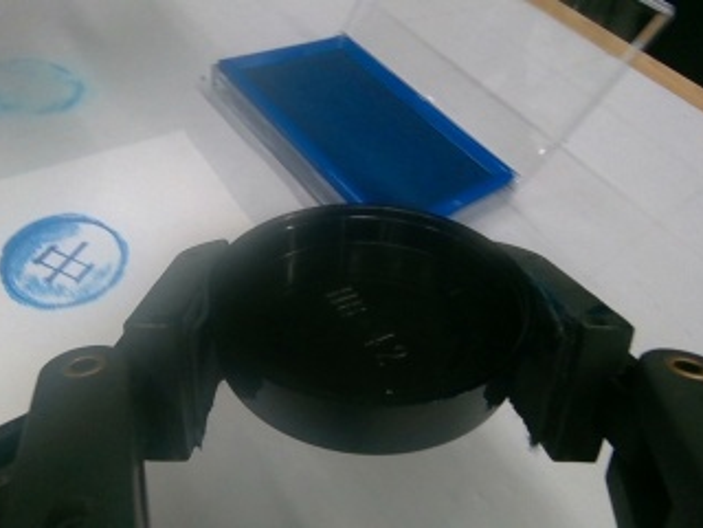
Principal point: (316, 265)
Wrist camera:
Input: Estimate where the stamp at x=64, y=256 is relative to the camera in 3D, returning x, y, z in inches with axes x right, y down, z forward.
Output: (-3.6, -0.1, 6.7)
